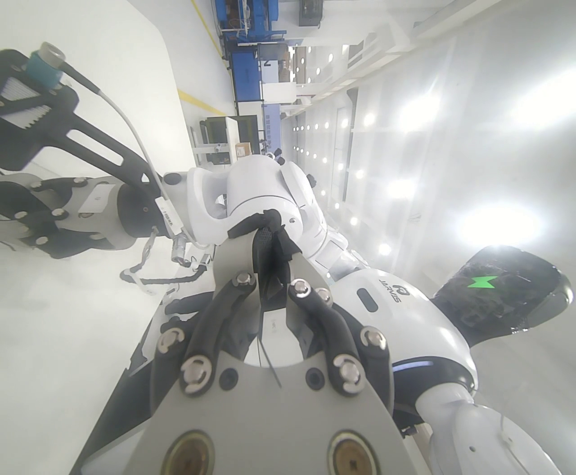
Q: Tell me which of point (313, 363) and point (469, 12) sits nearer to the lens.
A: point (313, 363)
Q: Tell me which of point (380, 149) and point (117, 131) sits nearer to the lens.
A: point (117, 131)
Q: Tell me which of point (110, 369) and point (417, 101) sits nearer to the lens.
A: point (110, 369)
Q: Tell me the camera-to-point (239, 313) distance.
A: ~3.2 in
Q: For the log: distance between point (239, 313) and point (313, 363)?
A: ~1.3 in
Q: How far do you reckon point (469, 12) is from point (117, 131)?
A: ~215.5 in
